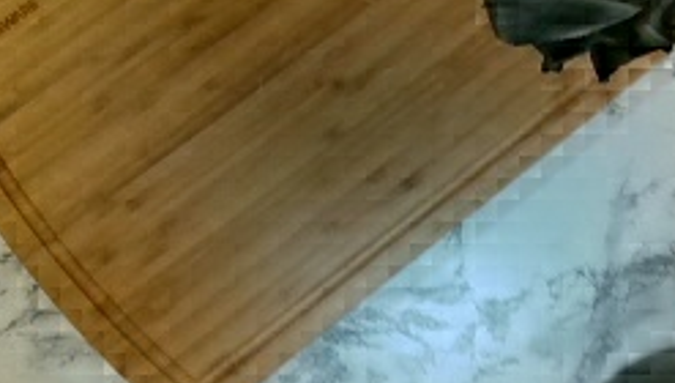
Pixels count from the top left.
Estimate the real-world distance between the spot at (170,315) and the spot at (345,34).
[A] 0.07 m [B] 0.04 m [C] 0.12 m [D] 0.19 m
[D]
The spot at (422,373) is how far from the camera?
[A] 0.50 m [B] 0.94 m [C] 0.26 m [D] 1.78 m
[A]
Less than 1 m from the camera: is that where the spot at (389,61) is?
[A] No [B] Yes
[B]
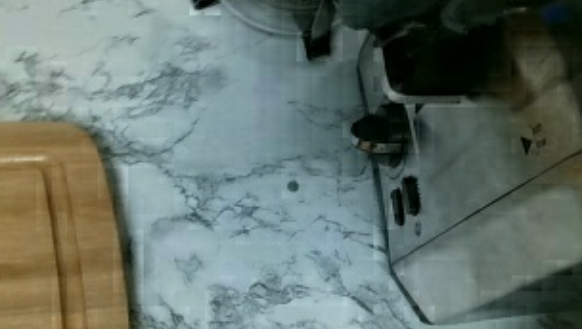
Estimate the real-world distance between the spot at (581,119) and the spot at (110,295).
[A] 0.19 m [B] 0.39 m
[A]
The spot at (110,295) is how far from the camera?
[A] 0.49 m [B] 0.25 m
[B]
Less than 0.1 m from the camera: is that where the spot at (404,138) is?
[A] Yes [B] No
[B]
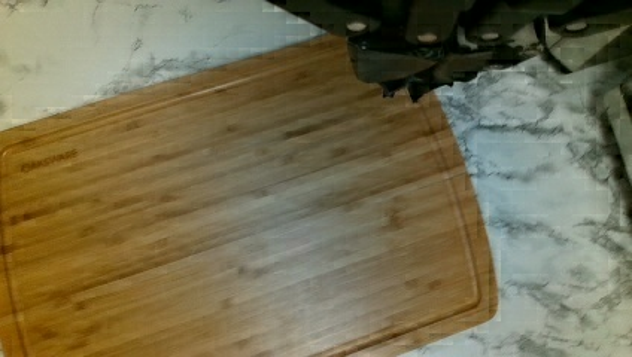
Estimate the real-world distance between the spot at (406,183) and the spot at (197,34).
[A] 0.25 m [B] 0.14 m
[A]
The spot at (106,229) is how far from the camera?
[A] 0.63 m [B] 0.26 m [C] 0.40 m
[C]
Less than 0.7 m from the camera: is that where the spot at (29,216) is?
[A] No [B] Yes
[B]
